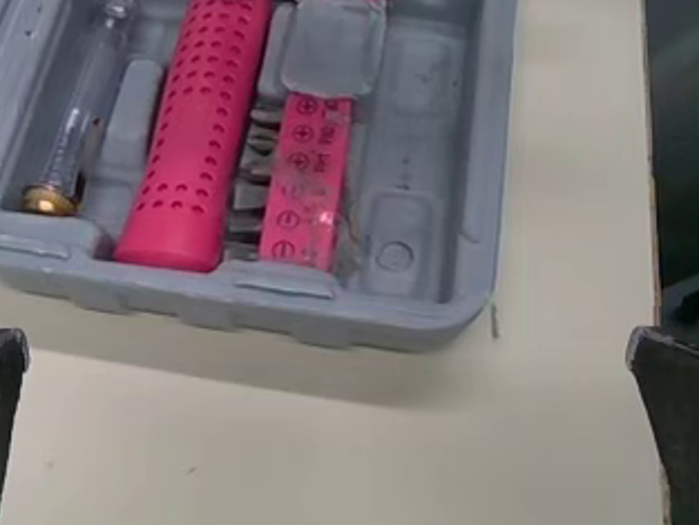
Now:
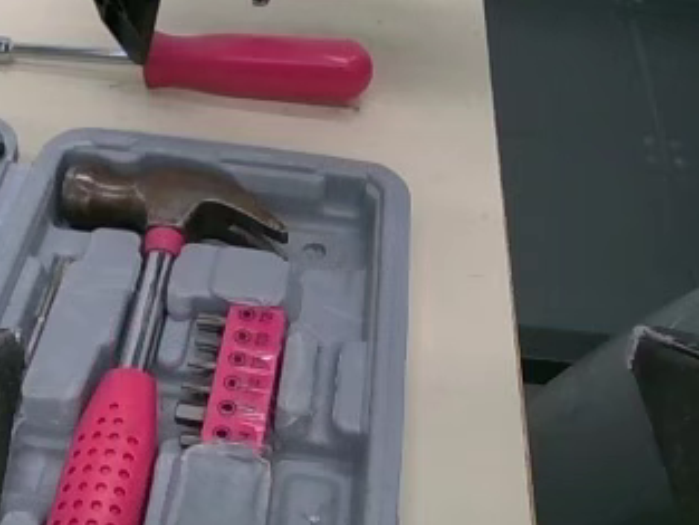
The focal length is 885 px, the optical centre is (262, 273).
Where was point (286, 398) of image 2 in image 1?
out of view
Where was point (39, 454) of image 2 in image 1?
[158, 22]
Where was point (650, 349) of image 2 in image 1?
on the gripper
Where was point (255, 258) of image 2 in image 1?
out of view
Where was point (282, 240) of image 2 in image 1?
out of view
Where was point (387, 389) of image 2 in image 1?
out of view
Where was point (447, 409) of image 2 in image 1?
out of view
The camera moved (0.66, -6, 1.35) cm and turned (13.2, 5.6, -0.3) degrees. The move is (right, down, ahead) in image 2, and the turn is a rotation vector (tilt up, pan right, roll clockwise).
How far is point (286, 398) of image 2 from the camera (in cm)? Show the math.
Same point in image 1: out of view, so can't triangulate
Depth by eye ≈ 23.1 cm
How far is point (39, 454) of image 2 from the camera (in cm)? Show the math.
Same point in image 1: (158, 22)
Lens distortion: small
Corrected for the turn = (158, 22) rotated by (-13.2, -5.6, 0.3) degrees = (75, 229)
Parallax in y = 229 − 454 = -225 px
Pixels from centre = 229 − 273 = -44 px
Depth = (focal length × move down − pixels from centre × move ahead) / parallax = (885 × (-6) − (-44) × 1.35) / (-225) = (-5310 − (-59.4)) / (-225) = -5250.6 / (-225) = 23.3 cm
